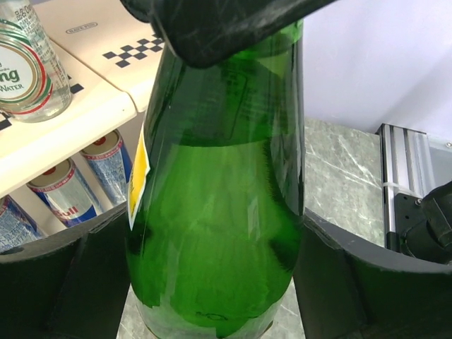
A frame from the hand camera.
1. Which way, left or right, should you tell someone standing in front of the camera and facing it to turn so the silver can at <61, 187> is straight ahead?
Right.
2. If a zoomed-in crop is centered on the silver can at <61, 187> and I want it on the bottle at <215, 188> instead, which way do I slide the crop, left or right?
Right.
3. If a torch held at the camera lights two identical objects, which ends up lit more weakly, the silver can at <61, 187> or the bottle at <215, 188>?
The silver can.
